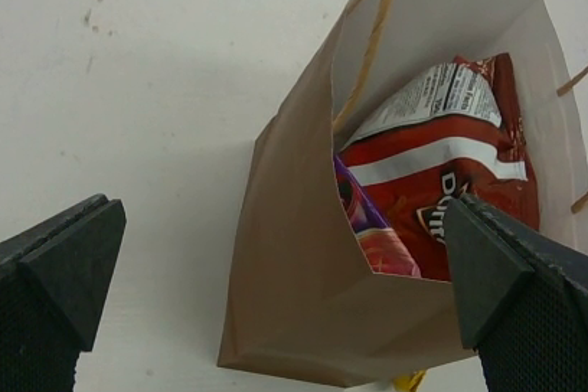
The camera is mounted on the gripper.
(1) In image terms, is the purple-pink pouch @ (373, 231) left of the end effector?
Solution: No
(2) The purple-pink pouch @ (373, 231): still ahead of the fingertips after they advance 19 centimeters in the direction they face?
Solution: No
